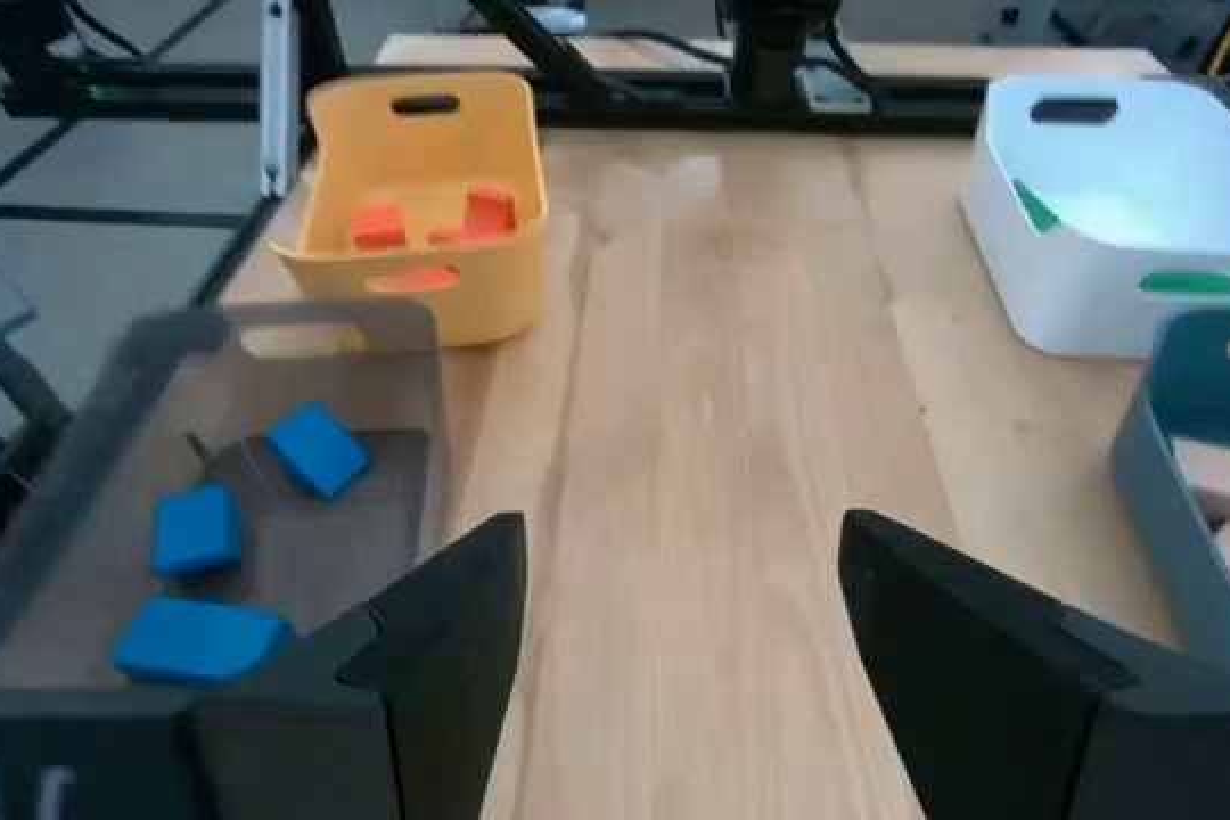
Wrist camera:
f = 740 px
What's the grasp width for the blue block at pixel column 219, row 543? It measures about 36 millimetres.
If I'm looking through this camera, how far away is the blue block at pixel column 219, row 543? I'd say 310 millimetres.
